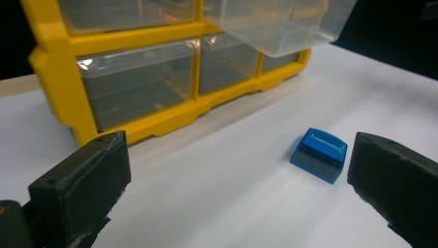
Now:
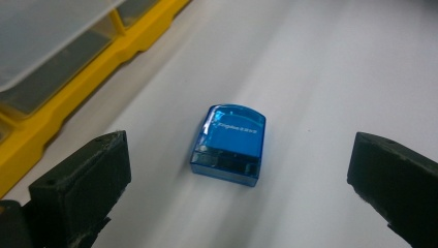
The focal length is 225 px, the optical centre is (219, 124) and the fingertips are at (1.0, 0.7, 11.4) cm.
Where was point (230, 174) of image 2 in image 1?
[317, 170]
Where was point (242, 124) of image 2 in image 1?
[331, 142]
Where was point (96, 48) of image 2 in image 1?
[241, 77]
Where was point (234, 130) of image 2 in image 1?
[325, 144]
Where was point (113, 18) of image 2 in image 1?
[258, 65]
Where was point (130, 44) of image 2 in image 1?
[259, 83]
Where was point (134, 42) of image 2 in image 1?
[261, 83]
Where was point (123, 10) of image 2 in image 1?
[264, 63]
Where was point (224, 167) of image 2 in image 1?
[313, 165]
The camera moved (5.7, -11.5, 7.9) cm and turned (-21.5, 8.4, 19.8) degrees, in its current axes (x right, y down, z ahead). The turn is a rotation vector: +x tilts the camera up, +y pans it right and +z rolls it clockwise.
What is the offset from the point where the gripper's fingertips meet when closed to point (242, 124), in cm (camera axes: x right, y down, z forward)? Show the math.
Same point in image 1: (331, 142)
Lens distortion: small
With the camera's turn undone = (331, 142) rotated by (21.5, -8.4, -19.8) degrees = (284, 24)
Disparity in y = 24 - 124 = -100 px
Pixels from centre = 24 - 124 = -100 px
Depth = (focal length × move down - pixels from centre × move ahead) / disparity = (225 × (-11.5) - (-100) × 7.9) / (-100) = (-2587.5 - (-790)) / (-100) = -1797.5 / (-100) = 18.0 cm
Right of the camera = (x - centre x) × depth / focal length = (242 - 219) × 18.0 / 225 = 1.8 cm
Down from the camera = (y - centre y) × depth / focal length = (124 - 124) × 18.0 / 225 = 0.0 cm
Offset = (right, down, depth) - fingertips = (1.8, 0.0, 18.0) - (1.0, 0.7, 11.4) = (0.8, -0.7, 6.6) cm
Between the fingers? no
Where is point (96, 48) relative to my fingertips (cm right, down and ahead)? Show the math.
Same point in image 1: (241, 77)
Lens distortion: small
With the camera's turn undone = (241, 77) rotated by (21.5, -8.4, -19.8) degrees = (172, -22)
Disparity in x = 172 - 96 = 76 px
Pixels from centre = 172 - 219 = -47 px
Depth = (focal length × move right - pixels from centre × move ahead) / disparity = (225 × 5.7 - (-47) × 7.9) / 76 = (1282.5 - (-371.3)) / 76 = 1653.8 / 76 = 21.8 cm
Right of the camera = (x - centre x) × depth / focal length = (96 - 219) × 21.8 / 225 = -11.9 cm
Down from the camera = (y - centre y) × depth / focal length = (48 - 124) × 21.8 / 225 = -7.4 cm
Offset = (right, down, depth) - fingertips = (-11.9, -7.4, 21.8) - (1.0, 0.7, 11.4) = (-12.9, -8.1, 10.4) cm
Between the fingers? no
